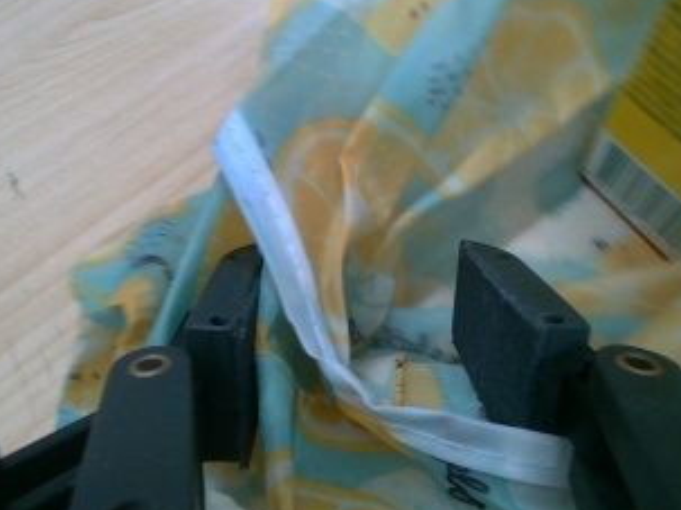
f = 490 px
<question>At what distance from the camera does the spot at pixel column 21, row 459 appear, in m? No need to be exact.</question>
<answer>0.06m</answer>
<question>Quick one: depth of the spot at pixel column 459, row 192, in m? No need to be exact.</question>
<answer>0.12m</answer>
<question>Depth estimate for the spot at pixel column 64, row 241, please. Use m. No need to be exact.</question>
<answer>0.17m</answer>
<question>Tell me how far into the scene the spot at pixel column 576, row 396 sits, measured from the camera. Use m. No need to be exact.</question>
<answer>0.07m</answer>
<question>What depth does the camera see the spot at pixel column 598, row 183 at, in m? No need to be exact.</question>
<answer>0.14m</answer>
